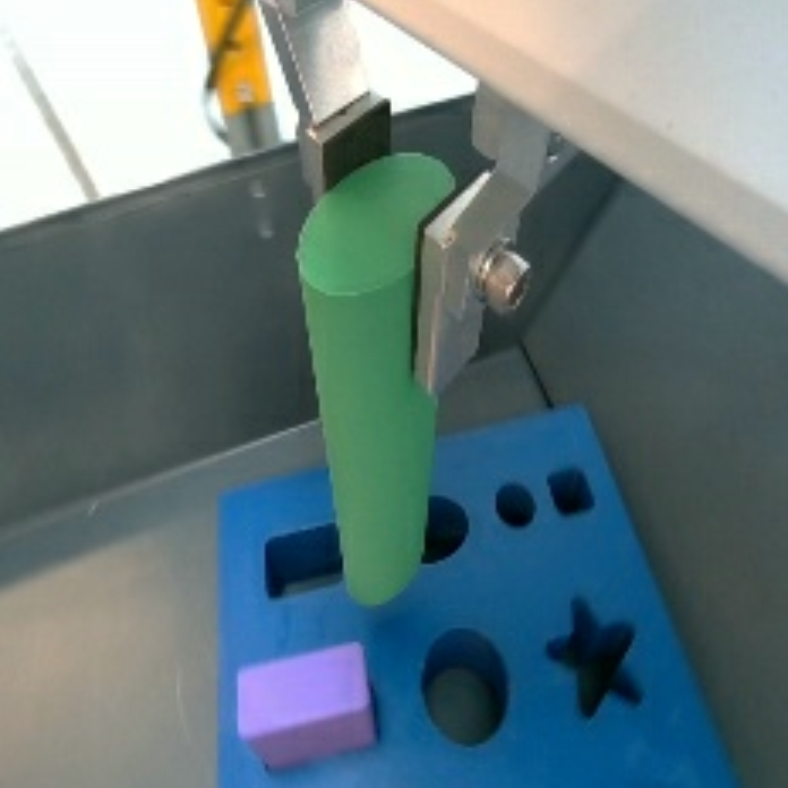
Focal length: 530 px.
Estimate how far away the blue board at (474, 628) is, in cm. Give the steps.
Real span ≈ 23.0 cm
Endpoints: (222, 628), (670, 628)
Span in pixels = 670 - 222 = 448 px
Distance from the camera = focal length × real span / span in pixels = 530 × 23.0 / 448 = 27.2 cm
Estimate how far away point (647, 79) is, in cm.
6.4
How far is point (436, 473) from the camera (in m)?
0.32
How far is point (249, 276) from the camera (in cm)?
34.3
